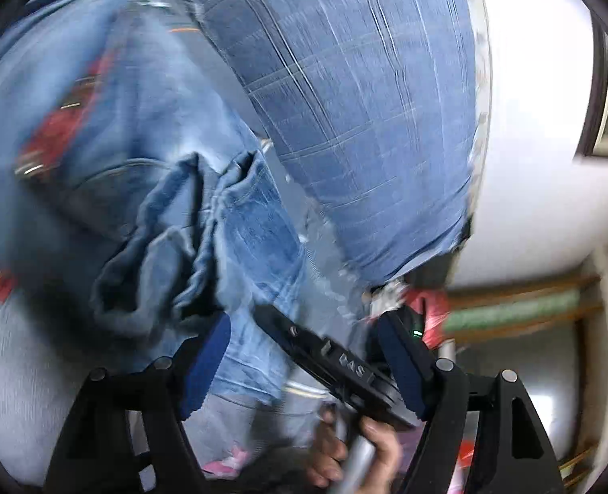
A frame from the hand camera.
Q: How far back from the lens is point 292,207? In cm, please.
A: 41.6 cm
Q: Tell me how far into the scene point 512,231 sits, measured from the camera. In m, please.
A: 1.059 m
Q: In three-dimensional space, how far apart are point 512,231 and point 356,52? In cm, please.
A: 138.4 cm
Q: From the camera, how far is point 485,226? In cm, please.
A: 106.6 cm
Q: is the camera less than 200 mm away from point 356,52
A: no
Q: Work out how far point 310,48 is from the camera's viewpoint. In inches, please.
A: 10.8 in
